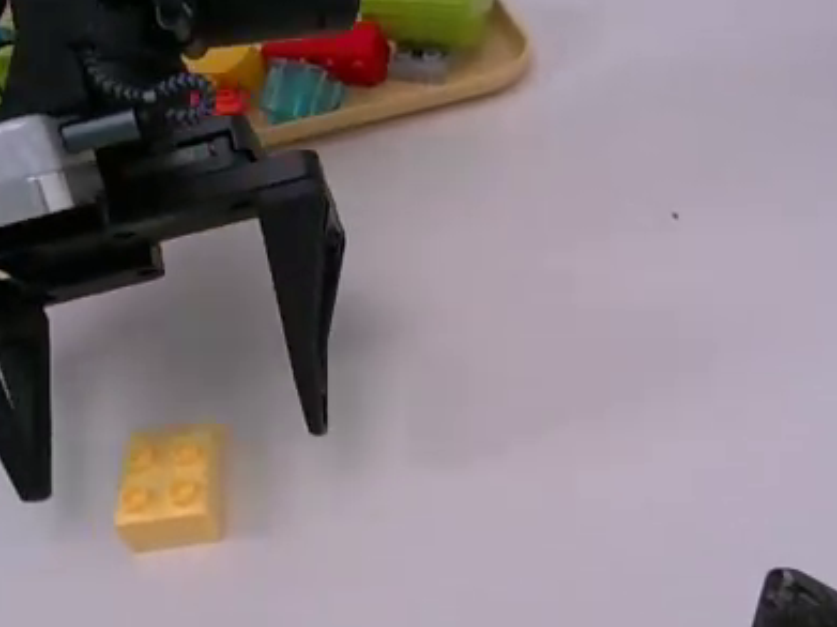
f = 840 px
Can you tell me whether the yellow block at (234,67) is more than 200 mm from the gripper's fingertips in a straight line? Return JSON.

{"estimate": true}

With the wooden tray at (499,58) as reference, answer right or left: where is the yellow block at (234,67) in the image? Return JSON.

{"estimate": "left"}

